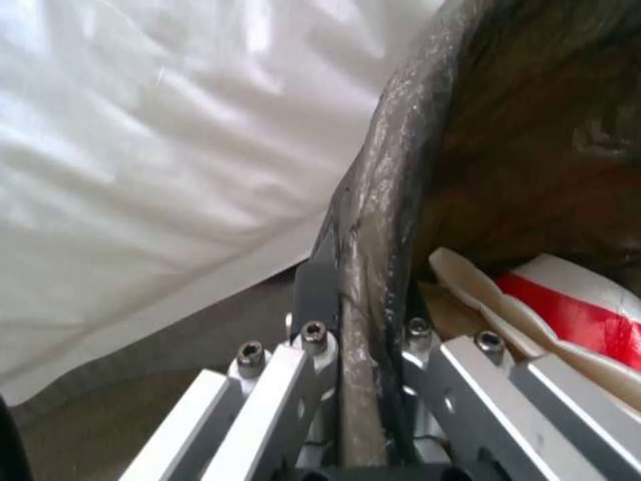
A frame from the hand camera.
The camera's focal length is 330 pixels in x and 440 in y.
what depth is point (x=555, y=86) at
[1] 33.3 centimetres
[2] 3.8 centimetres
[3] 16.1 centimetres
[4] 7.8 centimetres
3

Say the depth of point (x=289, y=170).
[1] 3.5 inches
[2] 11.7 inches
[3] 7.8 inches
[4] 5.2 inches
2

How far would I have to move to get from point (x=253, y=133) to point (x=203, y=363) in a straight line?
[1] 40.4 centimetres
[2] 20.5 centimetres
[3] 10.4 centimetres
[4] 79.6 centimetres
1

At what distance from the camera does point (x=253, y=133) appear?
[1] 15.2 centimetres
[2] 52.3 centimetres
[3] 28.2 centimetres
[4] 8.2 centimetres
3

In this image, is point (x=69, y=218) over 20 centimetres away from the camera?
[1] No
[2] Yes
2

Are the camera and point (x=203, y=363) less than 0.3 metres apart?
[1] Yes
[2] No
2

